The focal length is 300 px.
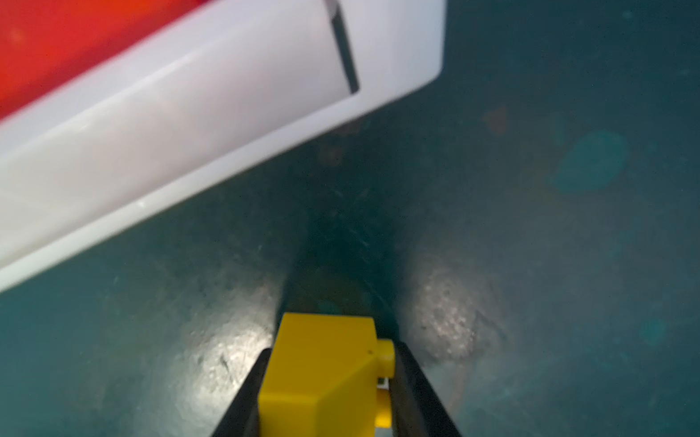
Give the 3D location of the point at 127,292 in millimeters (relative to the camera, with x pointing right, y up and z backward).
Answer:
(-73, -23, -92)

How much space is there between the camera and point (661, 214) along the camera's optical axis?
0.10m

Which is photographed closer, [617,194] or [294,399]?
[294,399]

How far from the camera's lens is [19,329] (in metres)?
0.09

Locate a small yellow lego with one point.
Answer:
[319,388]

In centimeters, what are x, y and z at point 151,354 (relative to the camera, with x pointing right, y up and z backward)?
(-6.8, -4.3, -9.8)

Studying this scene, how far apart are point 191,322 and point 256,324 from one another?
0.02m

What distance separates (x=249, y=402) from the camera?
7.1 cm

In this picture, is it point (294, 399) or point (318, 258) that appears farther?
point (318, 258)

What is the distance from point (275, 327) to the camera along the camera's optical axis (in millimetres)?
97

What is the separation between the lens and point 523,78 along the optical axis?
84 mm

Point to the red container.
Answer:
(170, 108)

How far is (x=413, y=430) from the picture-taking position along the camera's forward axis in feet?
0.24

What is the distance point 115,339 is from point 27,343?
33mm

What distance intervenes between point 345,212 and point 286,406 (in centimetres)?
4.8

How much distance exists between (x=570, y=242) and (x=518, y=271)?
0.053 feet

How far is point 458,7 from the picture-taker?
7.9cm

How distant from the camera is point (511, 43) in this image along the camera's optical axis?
0.08 m

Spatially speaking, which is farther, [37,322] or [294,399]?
[37,322]
